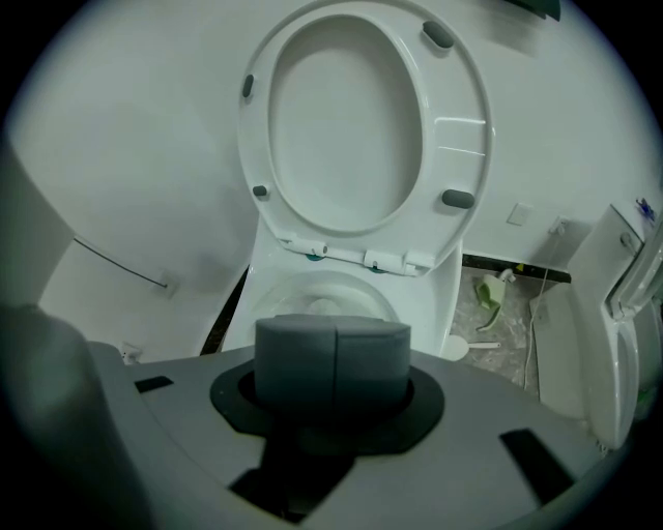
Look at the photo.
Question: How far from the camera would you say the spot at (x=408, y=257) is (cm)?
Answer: 23.2 centimeters.

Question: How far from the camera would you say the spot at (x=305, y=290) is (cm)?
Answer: 38.1 centimeters.

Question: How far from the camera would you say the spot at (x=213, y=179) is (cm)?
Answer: 59.1 centimeters.

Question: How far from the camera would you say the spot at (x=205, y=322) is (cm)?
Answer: 60.9 centimeters.

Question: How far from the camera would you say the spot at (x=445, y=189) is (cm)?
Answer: 14.8 centimeters.

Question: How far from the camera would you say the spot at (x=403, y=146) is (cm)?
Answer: 15.8 centimeters.

